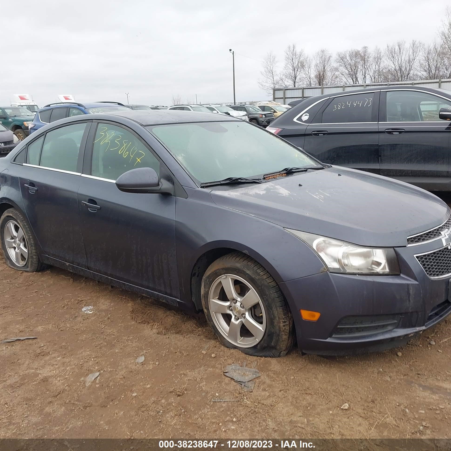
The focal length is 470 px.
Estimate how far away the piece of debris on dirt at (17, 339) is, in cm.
348.6
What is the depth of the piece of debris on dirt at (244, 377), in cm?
285.0
